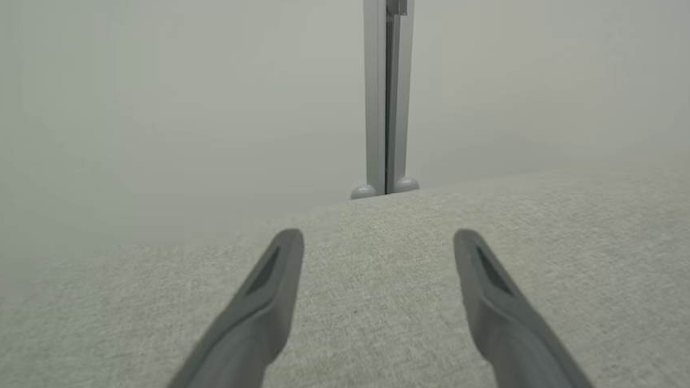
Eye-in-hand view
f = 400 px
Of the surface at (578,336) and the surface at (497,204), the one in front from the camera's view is the surface at (578,336).
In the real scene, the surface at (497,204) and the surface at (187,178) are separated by 16.0 in, point to point.
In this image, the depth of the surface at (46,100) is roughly 18.0 in.
